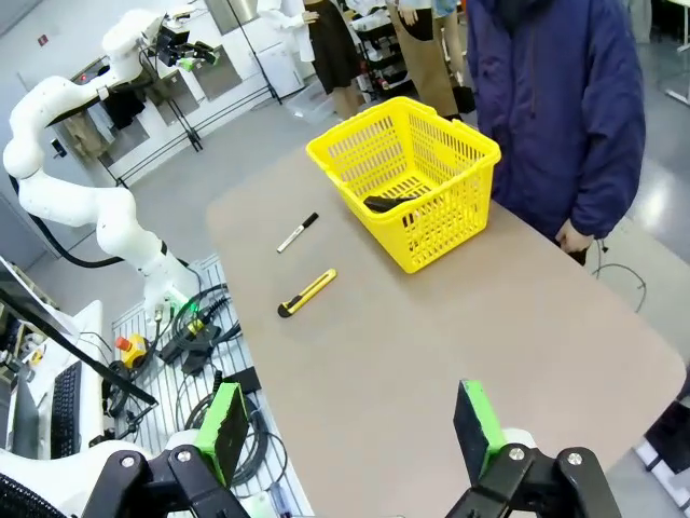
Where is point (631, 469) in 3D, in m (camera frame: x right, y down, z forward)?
(1.018, 0.712, 0.997)

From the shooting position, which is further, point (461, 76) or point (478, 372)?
point (461, 76)

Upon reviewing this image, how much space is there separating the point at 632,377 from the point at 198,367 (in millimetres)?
955

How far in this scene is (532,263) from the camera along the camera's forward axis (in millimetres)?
657

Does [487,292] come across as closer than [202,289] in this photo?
Yes

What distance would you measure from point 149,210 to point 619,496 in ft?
13.008

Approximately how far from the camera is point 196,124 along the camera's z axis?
3.901 metres

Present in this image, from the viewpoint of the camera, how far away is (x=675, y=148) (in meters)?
1.792

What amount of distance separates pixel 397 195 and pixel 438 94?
158.4 cm

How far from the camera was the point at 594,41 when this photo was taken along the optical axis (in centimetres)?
46.8

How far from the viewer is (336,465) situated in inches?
21.51

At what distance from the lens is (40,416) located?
3.041 feet

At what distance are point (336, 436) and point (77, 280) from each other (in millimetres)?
3589

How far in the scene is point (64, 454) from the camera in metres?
0.789

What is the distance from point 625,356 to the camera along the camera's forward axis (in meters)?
0.486

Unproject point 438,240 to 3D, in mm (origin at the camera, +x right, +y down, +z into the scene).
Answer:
(165, -54, 689)

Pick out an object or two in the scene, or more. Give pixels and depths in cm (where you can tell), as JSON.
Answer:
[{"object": "basket", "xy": [442, 231], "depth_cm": 67.8}, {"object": "stapler", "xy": [385, 201]}]

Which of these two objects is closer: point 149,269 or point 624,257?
point 149,269
